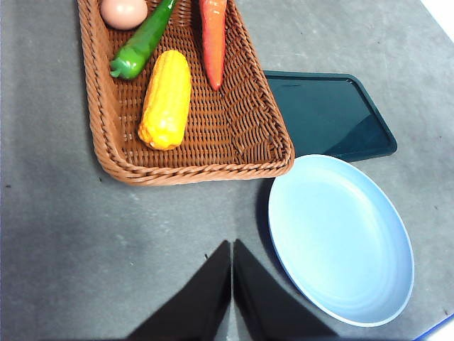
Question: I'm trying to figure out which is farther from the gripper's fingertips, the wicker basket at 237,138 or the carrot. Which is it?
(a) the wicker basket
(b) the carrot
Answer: b

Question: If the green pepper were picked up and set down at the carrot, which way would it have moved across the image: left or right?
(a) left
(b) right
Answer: b

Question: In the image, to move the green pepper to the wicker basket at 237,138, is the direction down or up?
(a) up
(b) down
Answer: b

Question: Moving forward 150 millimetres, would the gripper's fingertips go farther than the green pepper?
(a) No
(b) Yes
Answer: a

